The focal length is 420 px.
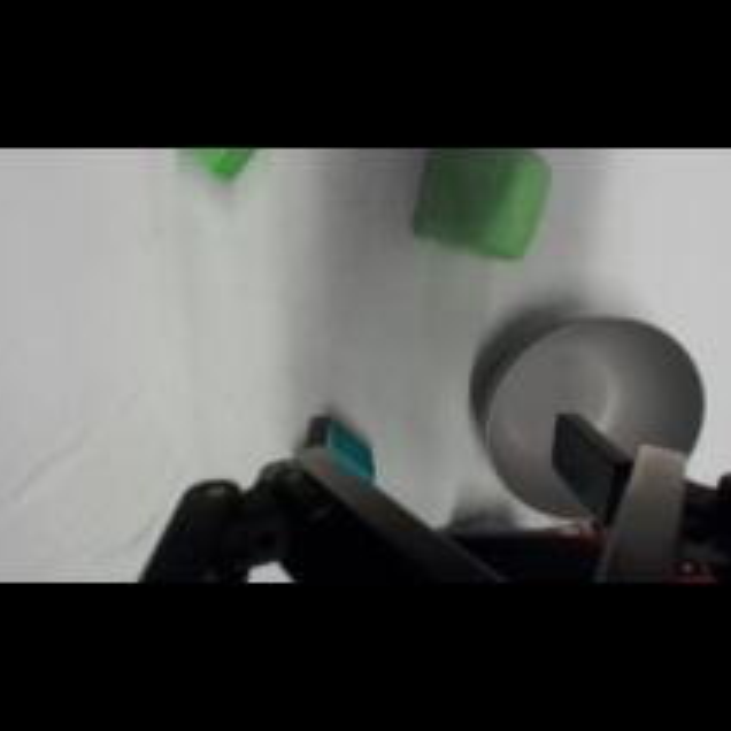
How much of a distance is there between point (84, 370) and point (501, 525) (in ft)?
1.41

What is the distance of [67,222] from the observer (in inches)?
13.63

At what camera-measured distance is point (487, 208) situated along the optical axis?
0.33 metres

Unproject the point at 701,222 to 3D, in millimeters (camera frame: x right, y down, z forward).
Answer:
(286, -122, 361)

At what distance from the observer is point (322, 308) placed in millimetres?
369

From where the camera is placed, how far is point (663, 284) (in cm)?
37.1

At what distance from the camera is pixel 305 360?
0.38 meters

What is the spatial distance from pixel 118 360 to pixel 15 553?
9.34 inches

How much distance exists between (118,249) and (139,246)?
0.059ft

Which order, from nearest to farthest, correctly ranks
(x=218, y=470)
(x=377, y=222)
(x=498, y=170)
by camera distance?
(x=498, y=170), (x=377, y=222), (x=218, y=470)

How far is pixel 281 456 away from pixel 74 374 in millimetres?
202

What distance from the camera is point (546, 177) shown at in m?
0.33

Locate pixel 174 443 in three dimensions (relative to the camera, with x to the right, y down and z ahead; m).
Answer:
(-0.183, 0.074, 0.394)

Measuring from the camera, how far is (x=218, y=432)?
0.39 meters

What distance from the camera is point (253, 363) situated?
0.38 m

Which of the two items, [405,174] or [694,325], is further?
[694,325]

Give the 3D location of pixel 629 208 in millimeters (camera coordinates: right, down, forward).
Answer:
(223, -133, 357)

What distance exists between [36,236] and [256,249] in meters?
0.18

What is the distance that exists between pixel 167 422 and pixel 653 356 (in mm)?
426

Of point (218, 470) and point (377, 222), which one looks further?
point (218, 470)

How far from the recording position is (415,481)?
0.41 metres

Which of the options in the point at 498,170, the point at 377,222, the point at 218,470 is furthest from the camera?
the point at 218,470
